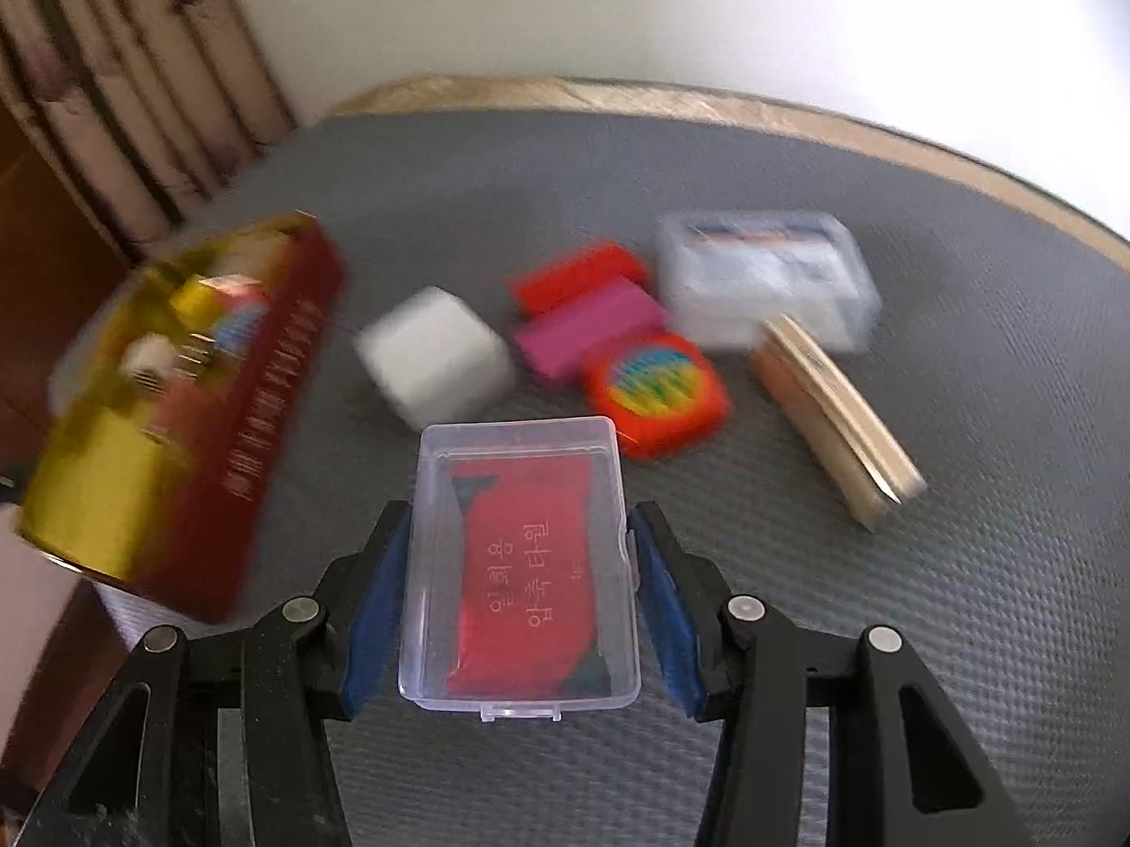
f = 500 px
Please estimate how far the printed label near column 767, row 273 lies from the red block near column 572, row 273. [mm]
91 mm
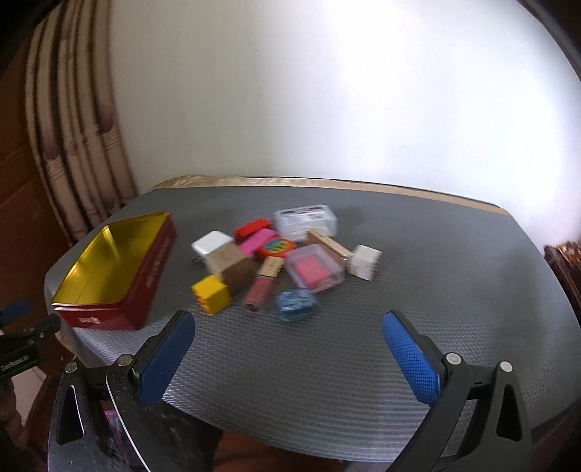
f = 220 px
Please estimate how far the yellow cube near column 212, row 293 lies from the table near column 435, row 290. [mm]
264 mm
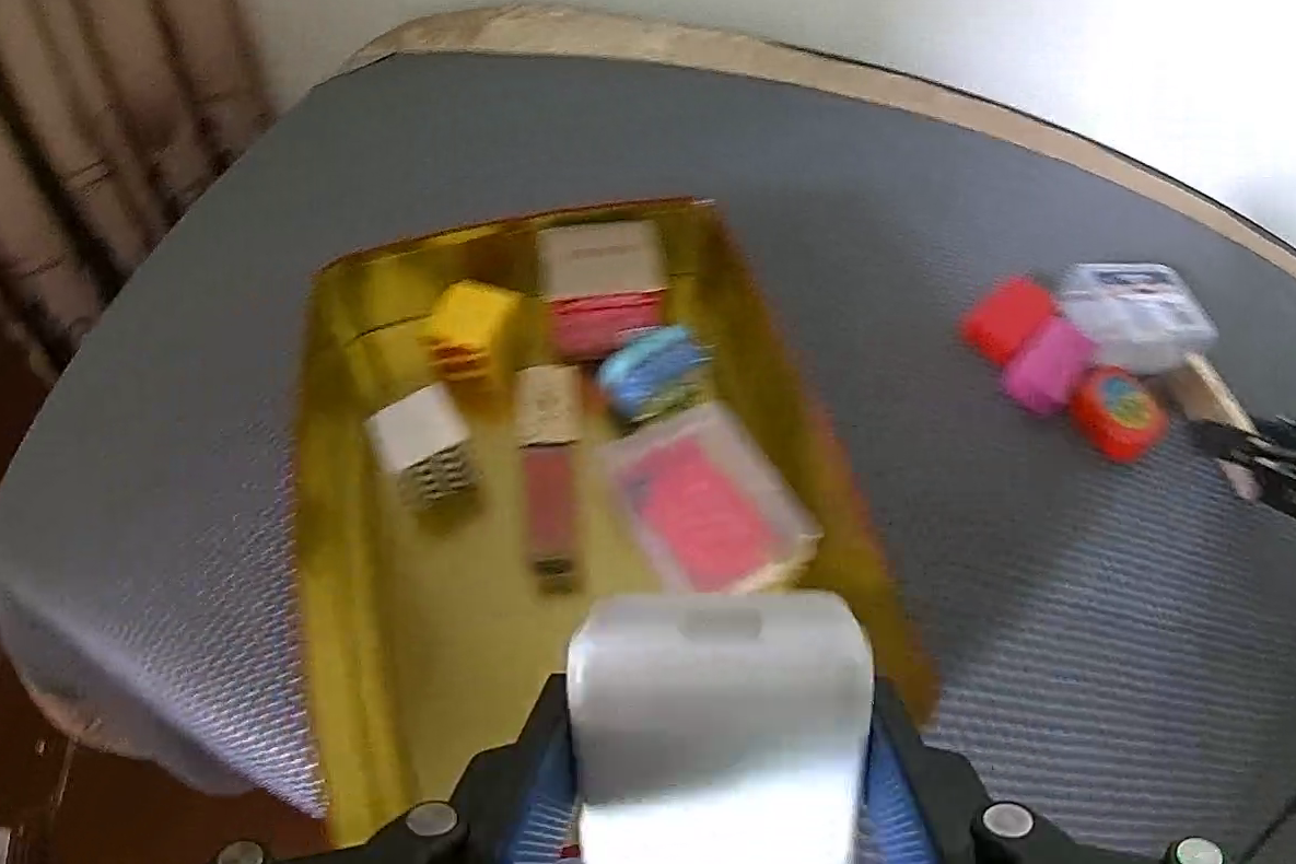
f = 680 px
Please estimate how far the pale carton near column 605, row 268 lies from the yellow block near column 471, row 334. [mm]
59 mm
